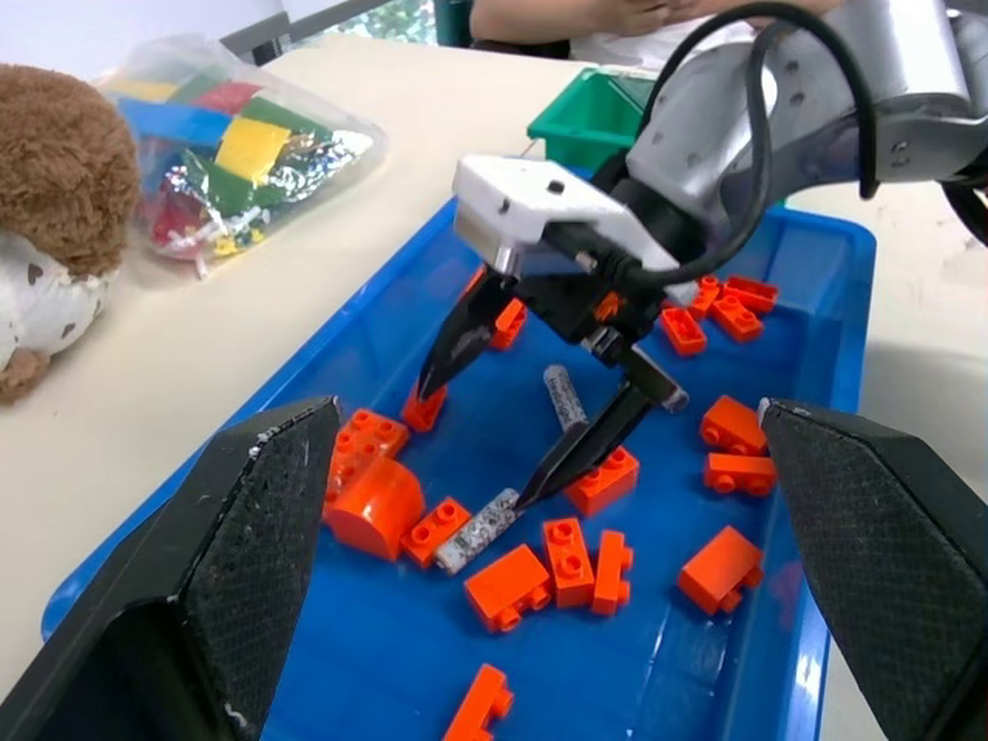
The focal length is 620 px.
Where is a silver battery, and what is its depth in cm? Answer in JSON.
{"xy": [491, 521], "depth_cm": 25.5}
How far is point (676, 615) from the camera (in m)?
0.234
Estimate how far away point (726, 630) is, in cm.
22.9
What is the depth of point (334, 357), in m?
0.282
